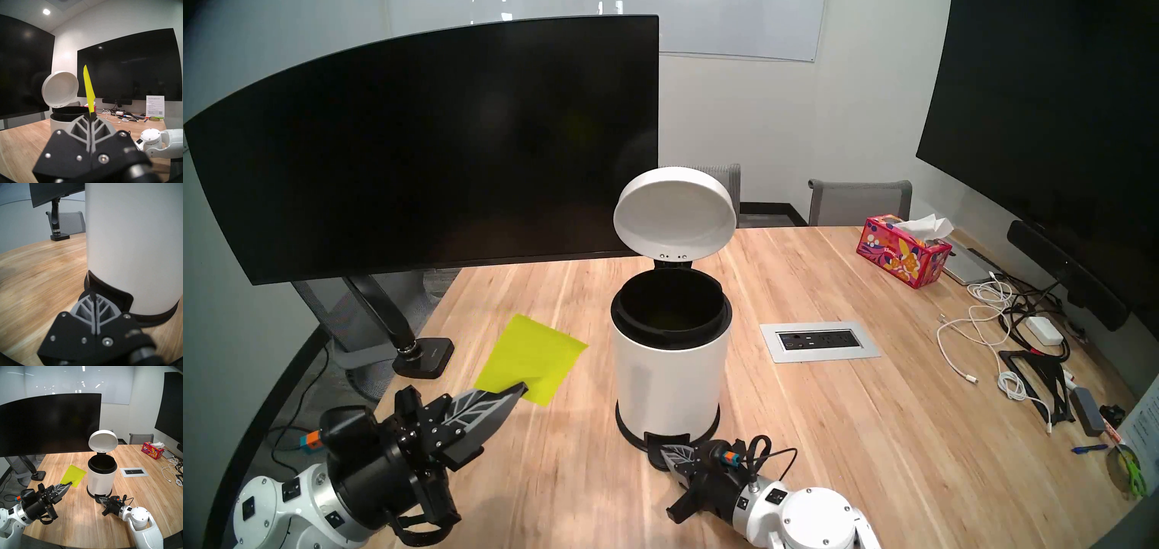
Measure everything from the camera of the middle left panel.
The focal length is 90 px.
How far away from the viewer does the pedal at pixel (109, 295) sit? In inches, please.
roughly 4.2 in
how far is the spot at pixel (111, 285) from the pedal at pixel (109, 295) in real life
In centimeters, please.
roughly 1.6 cm
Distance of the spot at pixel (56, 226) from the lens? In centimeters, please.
roughly 50.9 cm
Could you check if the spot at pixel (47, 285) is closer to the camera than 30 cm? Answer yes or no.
yes
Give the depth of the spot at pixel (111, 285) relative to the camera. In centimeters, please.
roughly 9.7 cm
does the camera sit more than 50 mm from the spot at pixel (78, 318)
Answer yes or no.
yes
